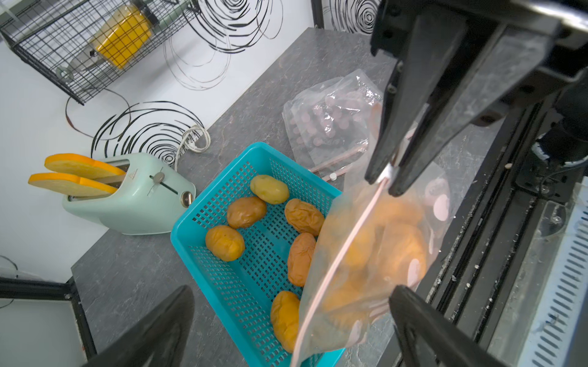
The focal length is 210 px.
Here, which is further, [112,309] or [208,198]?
[112,309]

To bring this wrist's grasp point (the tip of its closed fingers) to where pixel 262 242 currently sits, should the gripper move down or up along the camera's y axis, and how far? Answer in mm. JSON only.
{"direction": "down", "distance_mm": 70}

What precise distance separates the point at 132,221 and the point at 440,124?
573mm

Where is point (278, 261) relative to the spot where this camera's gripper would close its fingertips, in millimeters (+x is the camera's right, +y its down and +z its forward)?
(-27, 99, 332)

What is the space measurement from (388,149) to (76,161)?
533 millimetres

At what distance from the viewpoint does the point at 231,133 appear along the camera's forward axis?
66.0 cm

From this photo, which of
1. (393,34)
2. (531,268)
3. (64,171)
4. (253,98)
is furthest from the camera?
(253,98)

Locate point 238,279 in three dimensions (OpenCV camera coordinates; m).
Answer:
(-0.108, 0.180, 0.417)

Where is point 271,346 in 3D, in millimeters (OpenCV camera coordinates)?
(-31, 231, 314)

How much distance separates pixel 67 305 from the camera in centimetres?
55.2

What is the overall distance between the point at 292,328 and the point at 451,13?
35.8 cm

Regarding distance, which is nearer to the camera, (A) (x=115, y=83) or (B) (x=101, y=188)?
(B) (x=101, y=188)

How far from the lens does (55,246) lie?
0.53 meters

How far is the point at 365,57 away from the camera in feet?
2.16

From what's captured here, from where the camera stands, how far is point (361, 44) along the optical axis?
0.69 m

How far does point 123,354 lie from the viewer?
61 millimetres

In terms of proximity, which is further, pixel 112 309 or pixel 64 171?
pixel 112 309

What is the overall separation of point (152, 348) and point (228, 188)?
0.40 m

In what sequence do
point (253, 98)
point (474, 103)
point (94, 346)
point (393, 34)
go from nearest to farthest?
point (474, 103)
point (393, 34)
point (94, 346)
point (253, 98)

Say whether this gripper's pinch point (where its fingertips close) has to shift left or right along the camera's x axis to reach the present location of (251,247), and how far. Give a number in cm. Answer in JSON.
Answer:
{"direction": "left", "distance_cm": 8.9}

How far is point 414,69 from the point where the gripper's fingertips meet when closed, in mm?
120

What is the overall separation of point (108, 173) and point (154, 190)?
10.2 centimetres

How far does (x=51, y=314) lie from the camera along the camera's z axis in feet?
1.68

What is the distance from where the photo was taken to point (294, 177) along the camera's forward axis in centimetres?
42.2

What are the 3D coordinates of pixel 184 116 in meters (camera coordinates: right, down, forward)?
(-0.335, -0.200, 0.640)

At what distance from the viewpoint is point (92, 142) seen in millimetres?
511

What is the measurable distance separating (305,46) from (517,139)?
679mm
